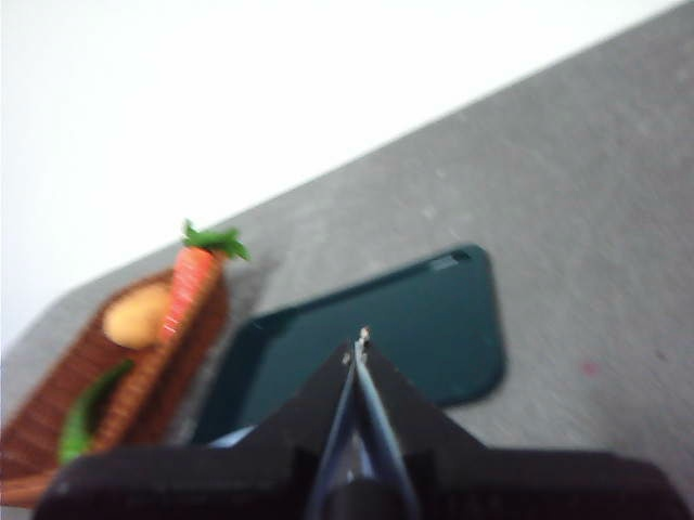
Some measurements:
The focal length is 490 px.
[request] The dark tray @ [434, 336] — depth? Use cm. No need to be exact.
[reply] ~36 cm
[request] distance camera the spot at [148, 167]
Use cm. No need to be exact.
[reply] ~81 cm
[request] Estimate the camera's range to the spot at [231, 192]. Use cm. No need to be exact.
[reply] ~82 cm
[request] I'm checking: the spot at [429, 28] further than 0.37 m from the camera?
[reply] yep
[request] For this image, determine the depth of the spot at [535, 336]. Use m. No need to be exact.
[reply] ~0.32 m
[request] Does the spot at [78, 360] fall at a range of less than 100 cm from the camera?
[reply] yep
